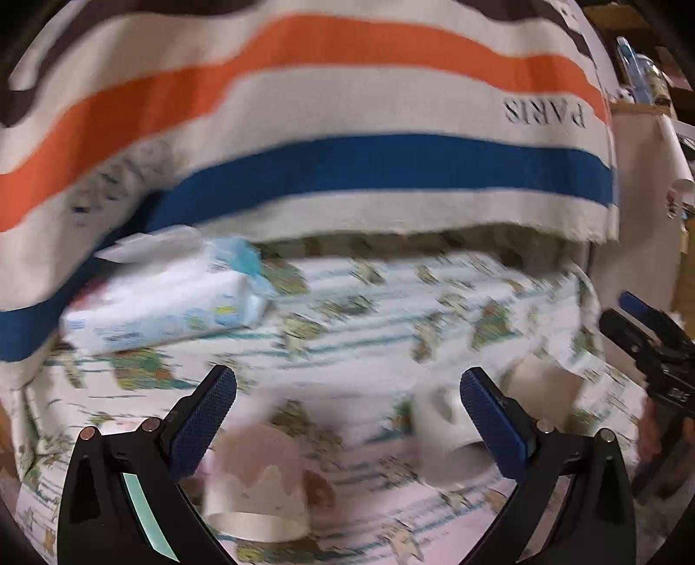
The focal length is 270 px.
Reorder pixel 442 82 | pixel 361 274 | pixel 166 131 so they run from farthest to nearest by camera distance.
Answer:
1. pixel 361 274
2. pixel 442 82
3. pixel 166 131

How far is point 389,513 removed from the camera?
0.602 feet

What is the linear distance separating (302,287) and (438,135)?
0.231m

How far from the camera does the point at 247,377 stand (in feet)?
0.743

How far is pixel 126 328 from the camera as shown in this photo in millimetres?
165

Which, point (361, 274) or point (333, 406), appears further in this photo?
point (361, 274)

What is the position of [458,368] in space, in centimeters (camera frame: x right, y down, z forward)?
(13.8, 9.5, 29.7)

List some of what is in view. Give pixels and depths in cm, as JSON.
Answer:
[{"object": "white mug", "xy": [443, 439], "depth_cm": 20.1}, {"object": "pink-and-cream cup", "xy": [256, 483], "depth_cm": 14.6}]

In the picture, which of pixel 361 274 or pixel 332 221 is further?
pixel 361 274

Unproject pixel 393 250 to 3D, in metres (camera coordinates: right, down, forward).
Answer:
(0.071, -0.059, 0.392)

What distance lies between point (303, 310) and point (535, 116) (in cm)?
38.9

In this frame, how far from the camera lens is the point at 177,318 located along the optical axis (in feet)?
0.597

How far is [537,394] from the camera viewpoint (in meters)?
0.256

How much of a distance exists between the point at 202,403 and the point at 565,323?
0.541m

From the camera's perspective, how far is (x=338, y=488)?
0.703 ft

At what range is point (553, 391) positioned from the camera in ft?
0.778

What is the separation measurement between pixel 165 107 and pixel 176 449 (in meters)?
0.275

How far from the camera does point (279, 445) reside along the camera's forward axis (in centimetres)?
19.1
